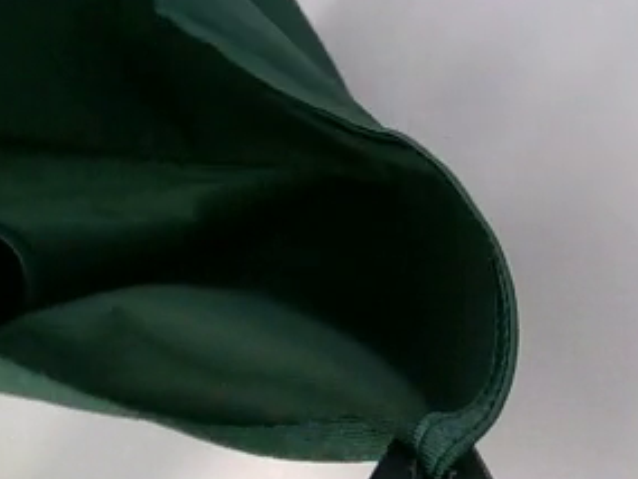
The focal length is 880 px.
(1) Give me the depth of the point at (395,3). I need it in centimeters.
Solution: 55.5 centimeters
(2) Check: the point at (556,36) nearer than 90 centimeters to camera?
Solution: Yes
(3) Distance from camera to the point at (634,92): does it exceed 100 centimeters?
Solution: No
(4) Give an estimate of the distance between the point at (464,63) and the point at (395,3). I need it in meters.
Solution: 0.066 meters
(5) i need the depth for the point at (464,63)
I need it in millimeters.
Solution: 522 millimeters
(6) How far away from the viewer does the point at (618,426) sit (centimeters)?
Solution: 41.6 centimeters
